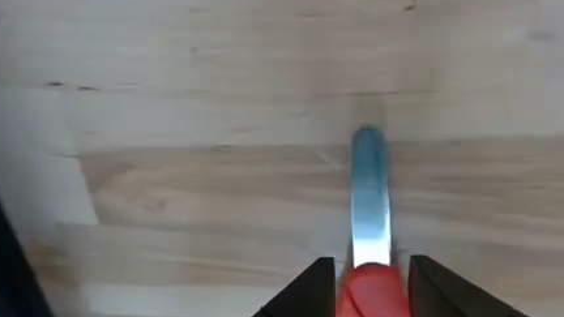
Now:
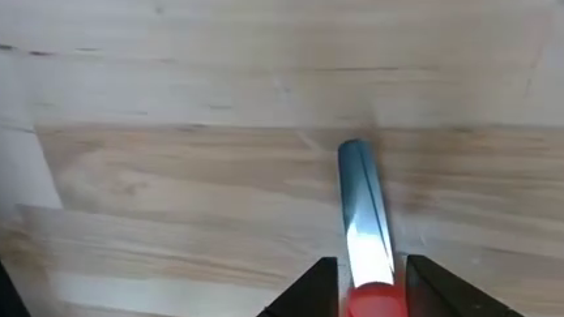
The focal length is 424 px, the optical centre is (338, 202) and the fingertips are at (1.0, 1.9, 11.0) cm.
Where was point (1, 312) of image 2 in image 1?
out of view
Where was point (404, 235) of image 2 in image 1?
[406, 233]
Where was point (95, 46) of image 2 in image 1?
[137, 81]
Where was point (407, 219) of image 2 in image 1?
[409, 220]
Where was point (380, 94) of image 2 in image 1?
[387, 115]
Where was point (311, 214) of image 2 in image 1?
[323, 219]
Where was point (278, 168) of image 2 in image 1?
[296, 181]
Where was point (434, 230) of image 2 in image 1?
[432, 228]
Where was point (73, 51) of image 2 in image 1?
[116, 86]
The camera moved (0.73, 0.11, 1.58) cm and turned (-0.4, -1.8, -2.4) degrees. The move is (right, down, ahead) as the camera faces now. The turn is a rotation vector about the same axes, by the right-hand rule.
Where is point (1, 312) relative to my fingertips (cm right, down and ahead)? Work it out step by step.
Same point in image 1: out of view, so can't triangulate
Depth ≈ 15.1 cm
Right of the camera = (x - centre x) * depth / focal length = (1 - 338) * 15.1 / 424 = -12.0 cm
Down from the camera = (y - centre y) * depth / focal length = (312 - 202) * 15.1 / 424 = 3.9 cm
From the fingertips = (right, down, depth) - fingertips = (-12.0, 3.9, 15.1) - (1.0, 1.9, 11.0) = (-13.0, 2.0, 4.1) cm
Is that point where the fingertips would close? no
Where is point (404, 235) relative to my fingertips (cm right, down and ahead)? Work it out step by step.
Same point in image 1: (406, 233)
Lens distortion: small, but the shift is too small to rely on once the turn is undone
Depth ≈ 12.1 cm
Right of the camera = (x - centre x) * depth / focal length = (404 - 338) * 12.1 / 424 = 1.9 cm
Down from the camera = (y - centre y) * depth / focal length = (235 - 202) * 12.1 / 424 = 0.9 cm
From the fingertips = (right, down, depth) - fingertips = (1.9, 0.9, 12.1) - (1.0, 1.9, 11.0) = (0.9, -1.0, 1.1) cm
Is that point where the fingertips would close? maybe
